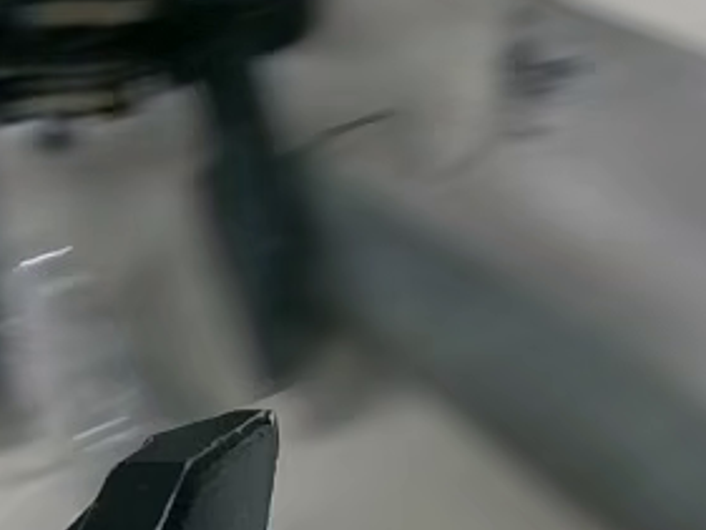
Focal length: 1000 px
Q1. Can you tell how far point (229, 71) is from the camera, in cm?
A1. 20.5 cm, roughly.

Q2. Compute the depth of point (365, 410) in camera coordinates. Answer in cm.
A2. Approximately 20.2 cm.

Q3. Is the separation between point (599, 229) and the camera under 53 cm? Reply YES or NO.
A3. YES

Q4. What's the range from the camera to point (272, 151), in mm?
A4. Point (272, 151) sits about 207 mm away.

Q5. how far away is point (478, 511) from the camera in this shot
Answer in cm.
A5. Looks like 18.3 cm.

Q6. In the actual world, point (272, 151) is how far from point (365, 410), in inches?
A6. I get 2.2 in.

